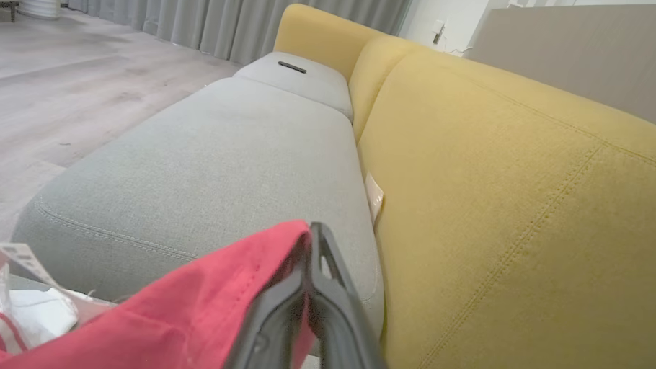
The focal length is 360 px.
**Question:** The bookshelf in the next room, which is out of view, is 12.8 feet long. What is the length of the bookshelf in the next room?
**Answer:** 12.8 feet

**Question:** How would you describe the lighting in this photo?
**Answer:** Bright and slightly washed out

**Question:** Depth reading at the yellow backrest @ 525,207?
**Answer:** 0.397 metres.

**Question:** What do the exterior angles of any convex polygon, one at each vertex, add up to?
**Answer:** They add up to 360 degrees.

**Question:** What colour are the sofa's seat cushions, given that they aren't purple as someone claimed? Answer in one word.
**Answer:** Grey

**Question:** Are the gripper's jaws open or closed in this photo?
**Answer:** Closed, pinching red fabric

